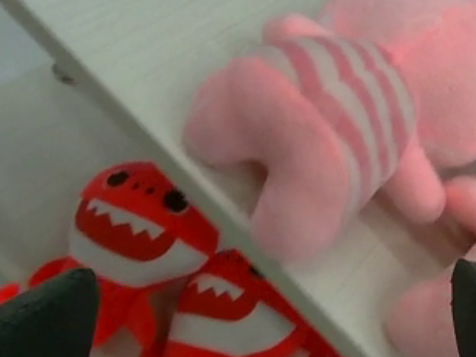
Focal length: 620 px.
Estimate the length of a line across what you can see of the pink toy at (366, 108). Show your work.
Real span: about 12.0 cm
Endpoints: (282, 17), (444, 193)
Span in pixels = sqrt((444 - 282)^2 + (193 - 17)^2) = 239 px
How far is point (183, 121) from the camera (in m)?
0.300
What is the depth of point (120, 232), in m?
0.462
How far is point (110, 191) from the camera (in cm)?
48.1
